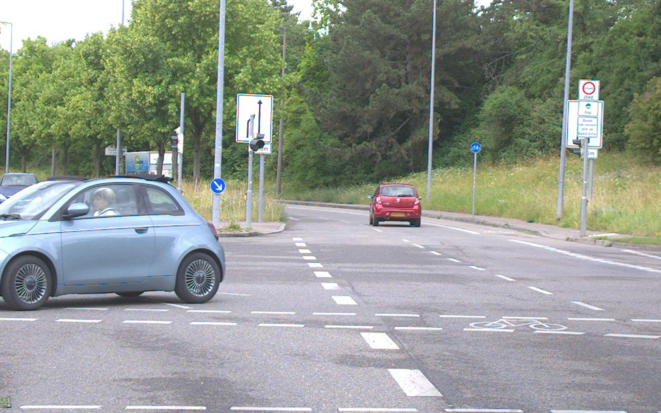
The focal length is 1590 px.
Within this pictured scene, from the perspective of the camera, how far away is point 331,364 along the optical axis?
12.9 metres

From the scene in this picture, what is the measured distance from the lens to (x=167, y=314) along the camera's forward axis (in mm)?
17419

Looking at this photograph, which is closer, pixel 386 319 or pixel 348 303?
pixel 386 319

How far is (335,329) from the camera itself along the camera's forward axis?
631 inches

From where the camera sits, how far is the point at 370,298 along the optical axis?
20.8 metres

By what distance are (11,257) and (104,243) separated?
3.59 feet

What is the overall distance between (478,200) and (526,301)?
172 feet

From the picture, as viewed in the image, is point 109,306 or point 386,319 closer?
point 386,319

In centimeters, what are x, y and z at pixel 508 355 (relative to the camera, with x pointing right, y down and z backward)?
(154, 127, -1376)

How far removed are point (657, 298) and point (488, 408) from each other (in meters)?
11.4

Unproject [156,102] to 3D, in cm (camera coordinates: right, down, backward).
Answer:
(-665, -394, -6054)

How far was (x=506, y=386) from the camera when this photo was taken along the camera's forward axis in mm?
11674

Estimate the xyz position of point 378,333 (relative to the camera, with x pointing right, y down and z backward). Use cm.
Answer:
(46, 123, -1549)

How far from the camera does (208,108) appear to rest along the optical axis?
63.7 metres

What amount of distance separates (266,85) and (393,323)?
45314mm

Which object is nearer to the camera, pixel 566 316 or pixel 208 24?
pixel 566 316

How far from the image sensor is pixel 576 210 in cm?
5661

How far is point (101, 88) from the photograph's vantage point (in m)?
77.6

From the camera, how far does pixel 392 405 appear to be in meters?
10.6

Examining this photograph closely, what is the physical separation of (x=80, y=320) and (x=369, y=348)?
3.79m

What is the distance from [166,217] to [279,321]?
2.61 meters

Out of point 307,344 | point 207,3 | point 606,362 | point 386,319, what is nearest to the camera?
point 606,362

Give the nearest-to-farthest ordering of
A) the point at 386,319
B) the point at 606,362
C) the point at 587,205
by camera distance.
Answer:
the point at 606,362 → the point at 386,319 → the point at 587,205
